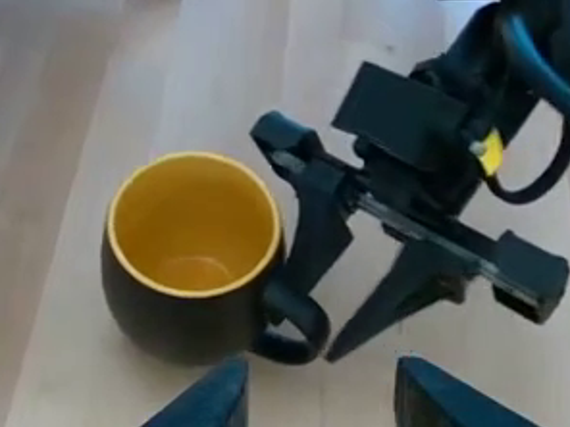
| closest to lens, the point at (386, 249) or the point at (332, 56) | point at (386, 249) |
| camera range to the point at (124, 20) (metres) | 0.532 |
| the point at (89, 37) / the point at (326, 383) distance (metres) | 0.337 |
